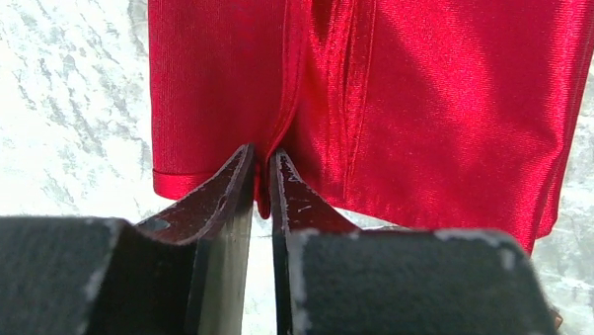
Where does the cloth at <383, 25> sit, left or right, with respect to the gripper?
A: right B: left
A
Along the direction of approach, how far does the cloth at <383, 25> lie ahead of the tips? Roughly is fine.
27mm
